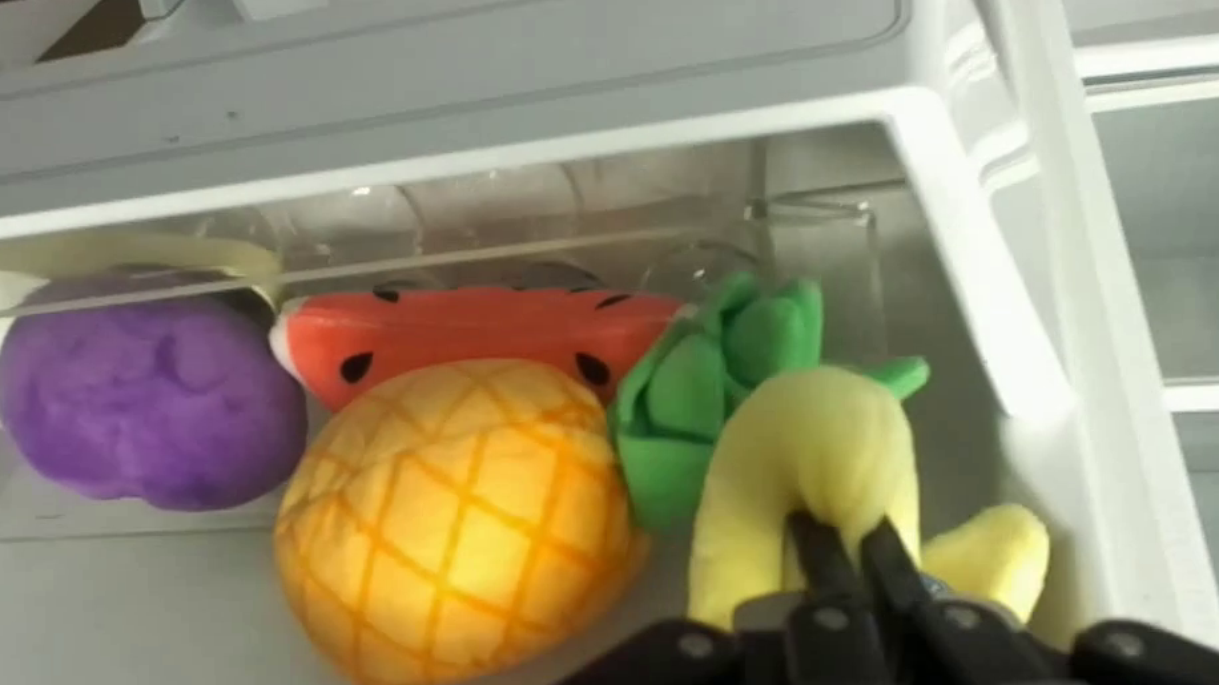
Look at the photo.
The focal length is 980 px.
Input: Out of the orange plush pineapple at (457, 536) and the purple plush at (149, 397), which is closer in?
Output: The orange plush pineapple
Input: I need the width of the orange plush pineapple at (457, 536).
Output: 8.7 centimeters
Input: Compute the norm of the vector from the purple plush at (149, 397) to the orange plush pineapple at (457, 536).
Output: 11.2 centimeters
